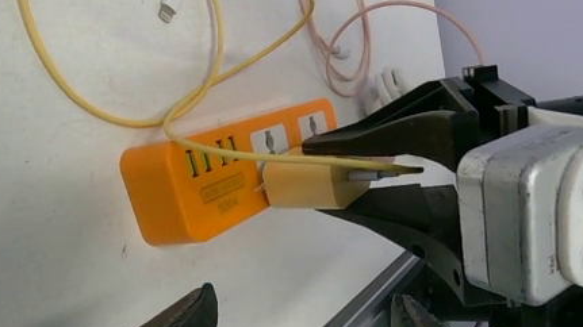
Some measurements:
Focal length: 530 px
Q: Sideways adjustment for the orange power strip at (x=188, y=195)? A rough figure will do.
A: left 6 centimetres
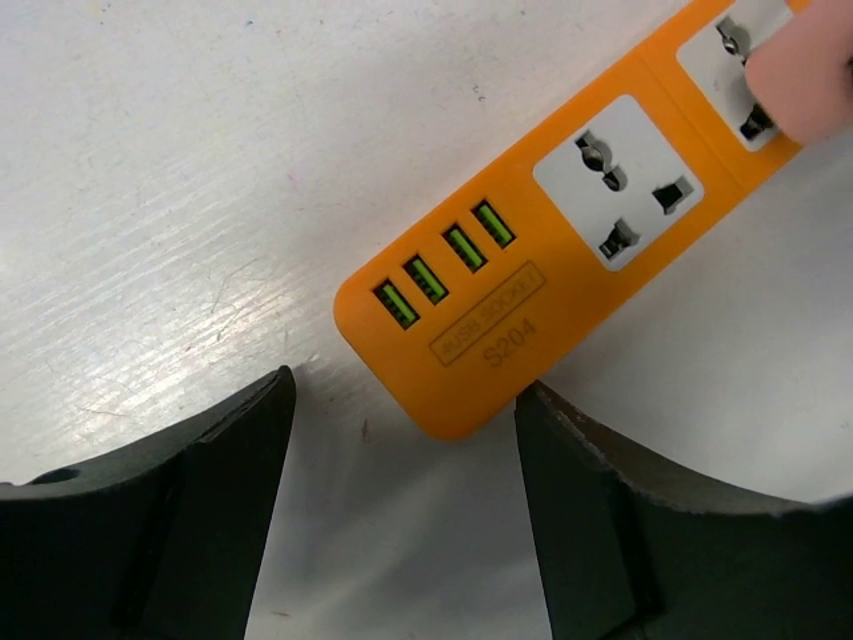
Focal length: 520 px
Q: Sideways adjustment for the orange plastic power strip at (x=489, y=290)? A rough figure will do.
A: right 2 centimetres
